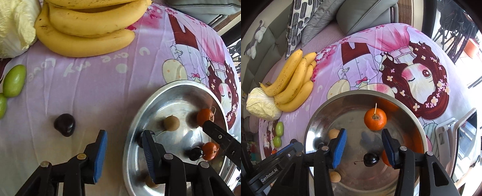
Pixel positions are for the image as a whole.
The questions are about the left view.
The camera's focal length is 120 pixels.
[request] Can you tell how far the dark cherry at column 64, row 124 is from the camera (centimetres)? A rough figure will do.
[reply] roughly 14cm
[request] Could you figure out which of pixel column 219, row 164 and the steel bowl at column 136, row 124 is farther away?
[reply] pixel column 219, row 164
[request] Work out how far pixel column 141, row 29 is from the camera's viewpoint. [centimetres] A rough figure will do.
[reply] roughly 23cm
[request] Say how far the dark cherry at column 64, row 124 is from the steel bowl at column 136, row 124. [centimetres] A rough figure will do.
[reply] roughly 9cm
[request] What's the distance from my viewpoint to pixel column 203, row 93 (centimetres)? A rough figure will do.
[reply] roughly 19cm
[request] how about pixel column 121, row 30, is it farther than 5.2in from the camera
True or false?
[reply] true
